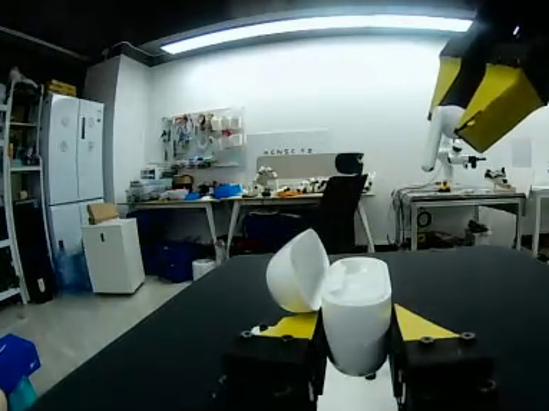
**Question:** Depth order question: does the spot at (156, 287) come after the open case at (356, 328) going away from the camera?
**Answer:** Yes

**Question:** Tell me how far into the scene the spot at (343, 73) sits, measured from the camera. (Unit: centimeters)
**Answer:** The depth is 299.3 centimeters.

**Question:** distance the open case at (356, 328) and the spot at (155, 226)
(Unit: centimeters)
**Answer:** About 352.6 centimeters, straight-line.

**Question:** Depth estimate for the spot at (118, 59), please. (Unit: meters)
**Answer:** Roughly 3.080 meters.

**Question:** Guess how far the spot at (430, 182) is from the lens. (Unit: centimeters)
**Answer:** That's 270.4 centimeters.

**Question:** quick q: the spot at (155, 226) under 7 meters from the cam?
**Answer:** Yes

